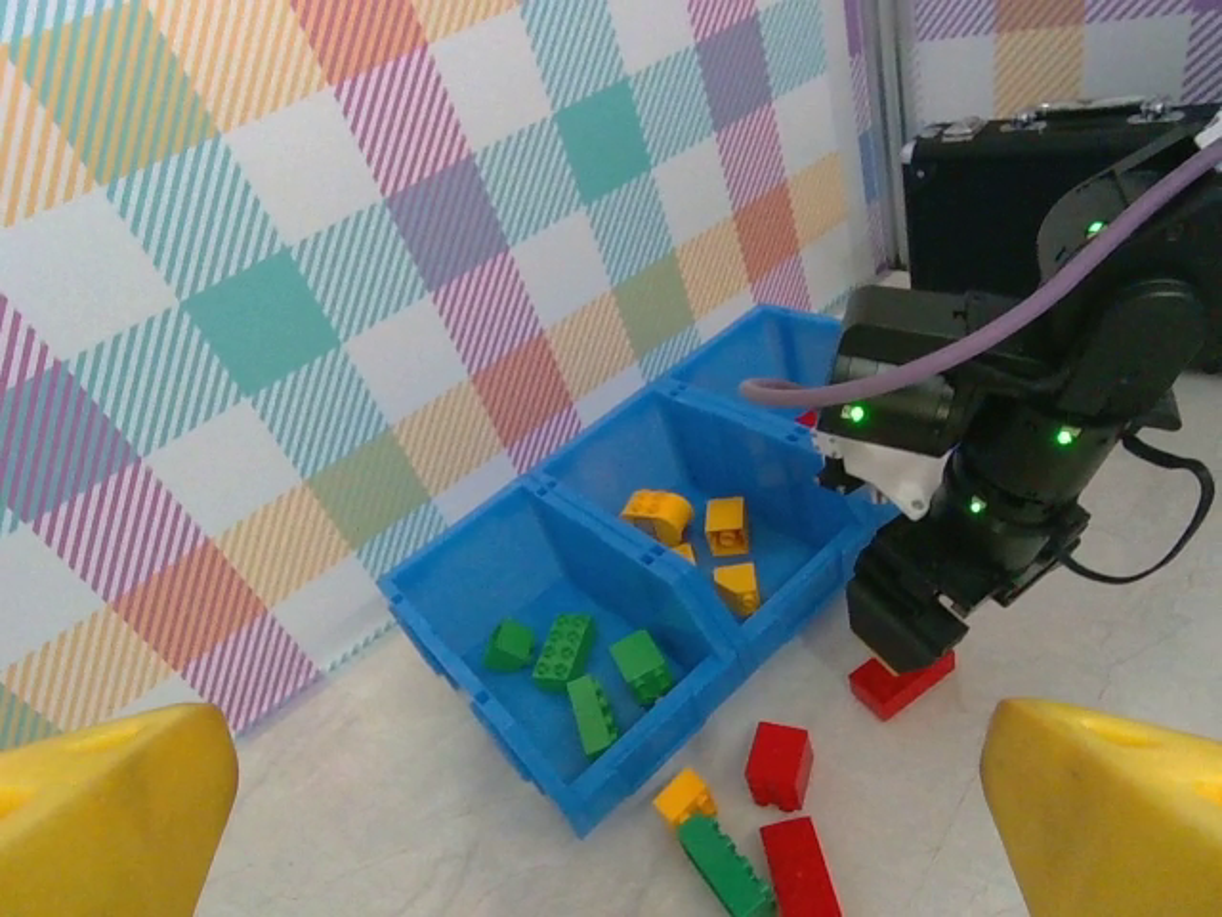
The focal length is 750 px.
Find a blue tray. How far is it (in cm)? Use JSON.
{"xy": [545, 553], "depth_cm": 65.9}
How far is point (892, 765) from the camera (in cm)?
46.8
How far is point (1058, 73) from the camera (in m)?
0.744
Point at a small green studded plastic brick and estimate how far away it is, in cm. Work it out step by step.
Location: (562, 660)
Edge pixels: (552, 690), (576, 616)
Size in pixels = sqrt((576 - 552)**2 + (690 - 616)**2) = 78 px
Real size ~ 6.3 cm
Distance from the camera = focal length * real size / size in pixels = 750 * 6.3 / 78 = 60.6 cm
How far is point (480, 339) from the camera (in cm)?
69.9
